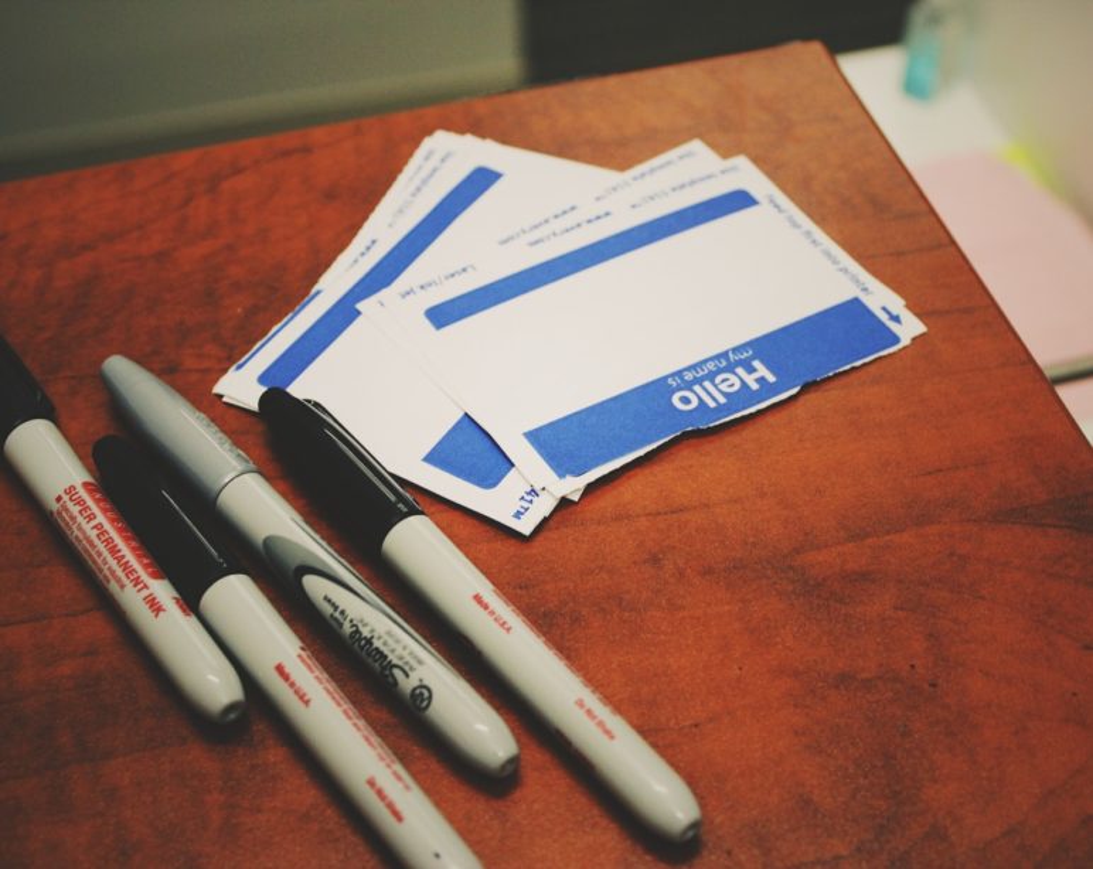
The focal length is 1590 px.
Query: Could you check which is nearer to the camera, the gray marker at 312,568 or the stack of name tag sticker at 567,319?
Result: Looks like the gray marker.
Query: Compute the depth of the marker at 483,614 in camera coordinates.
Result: Somewhere near 0.313 m.
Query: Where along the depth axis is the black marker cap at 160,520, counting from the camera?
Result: It's about 0.327 m away.
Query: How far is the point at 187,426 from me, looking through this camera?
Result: Depth: 0.342 m.
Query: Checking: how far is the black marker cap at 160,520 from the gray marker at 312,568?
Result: About 0.034 m apart.
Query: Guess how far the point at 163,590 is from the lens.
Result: The camera is 0.320 m from the point at 163,590.
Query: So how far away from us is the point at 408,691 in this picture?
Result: 0.305 m.
